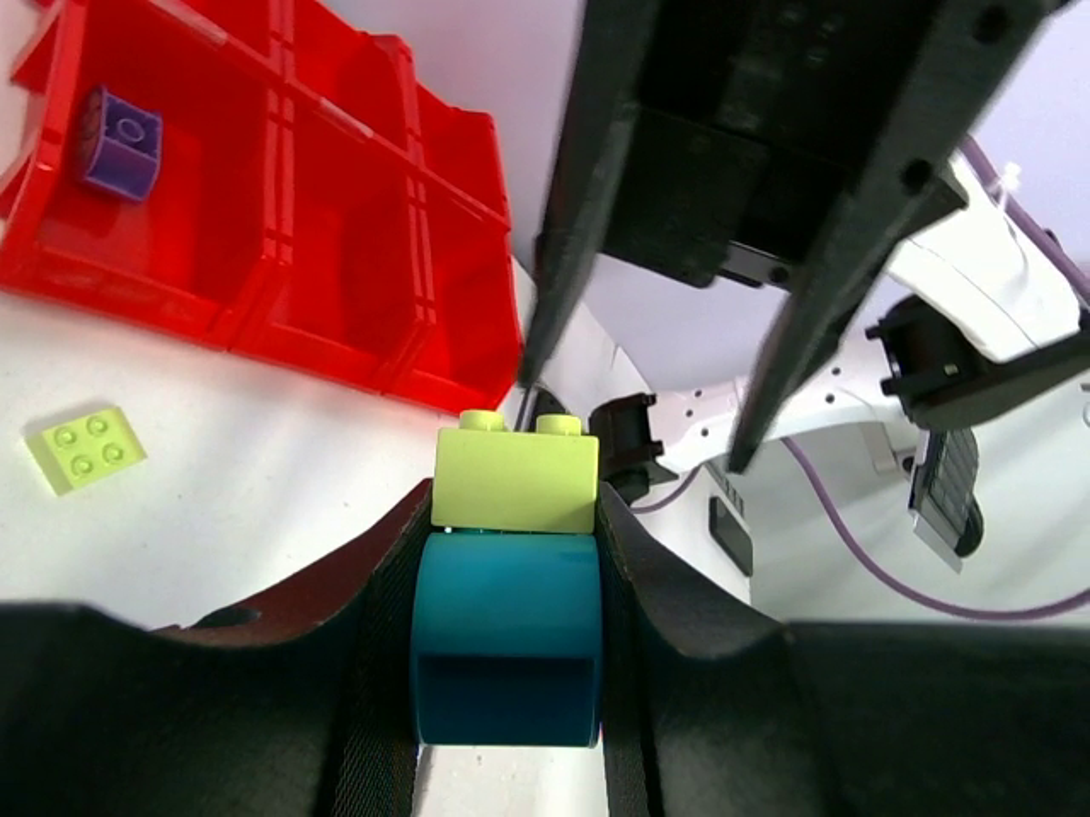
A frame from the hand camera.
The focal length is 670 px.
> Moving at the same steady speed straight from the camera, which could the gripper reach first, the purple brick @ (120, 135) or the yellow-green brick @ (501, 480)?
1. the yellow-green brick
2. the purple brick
1.
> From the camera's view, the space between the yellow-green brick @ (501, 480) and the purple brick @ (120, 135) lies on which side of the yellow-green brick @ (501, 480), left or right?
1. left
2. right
1.
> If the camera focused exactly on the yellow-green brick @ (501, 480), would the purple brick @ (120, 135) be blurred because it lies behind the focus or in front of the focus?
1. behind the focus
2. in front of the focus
1.
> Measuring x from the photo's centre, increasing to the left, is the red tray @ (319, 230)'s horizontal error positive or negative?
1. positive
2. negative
1.
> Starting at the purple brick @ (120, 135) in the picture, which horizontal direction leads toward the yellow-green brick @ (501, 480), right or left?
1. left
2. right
2.
